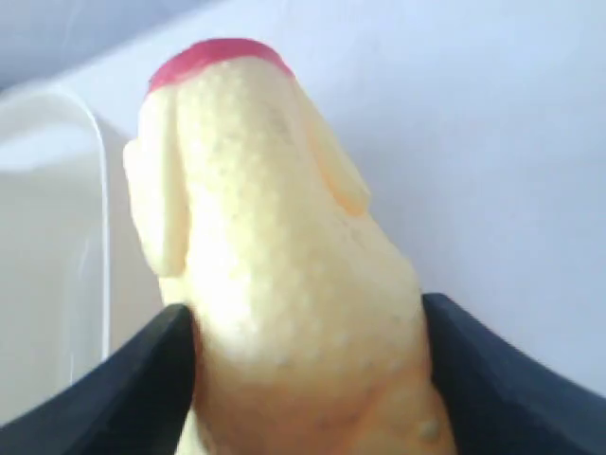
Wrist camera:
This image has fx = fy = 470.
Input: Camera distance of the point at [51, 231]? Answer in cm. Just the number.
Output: 36.0
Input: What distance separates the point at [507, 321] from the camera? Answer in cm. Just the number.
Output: 26.4
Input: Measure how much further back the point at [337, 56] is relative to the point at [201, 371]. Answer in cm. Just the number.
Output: 23.9
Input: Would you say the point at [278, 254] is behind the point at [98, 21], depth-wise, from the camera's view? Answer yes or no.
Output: No
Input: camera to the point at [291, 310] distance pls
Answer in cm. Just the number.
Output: 10.7
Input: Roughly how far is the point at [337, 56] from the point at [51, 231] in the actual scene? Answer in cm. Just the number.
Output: 25.4
